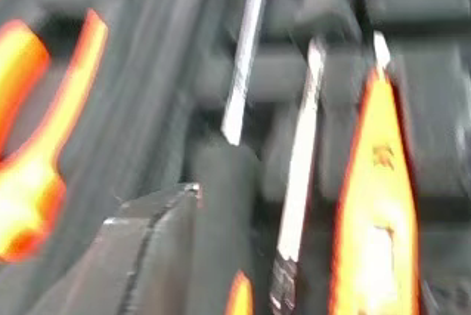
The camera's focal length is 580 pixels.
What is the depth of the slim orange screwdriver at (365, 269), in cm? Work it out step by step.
True size ≈ 1.8 cm
Edge pixels: (332, 269), (418, 269)
Size in pixels = 418 - 332 = 86 px
Depth = focal length * true size / size in pixels = 580 * 1.8 / 86 = 12.1 cm
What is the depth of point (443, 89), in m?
0.161
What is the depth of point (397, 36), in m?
0.194
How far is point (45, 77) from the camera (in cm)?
20.2
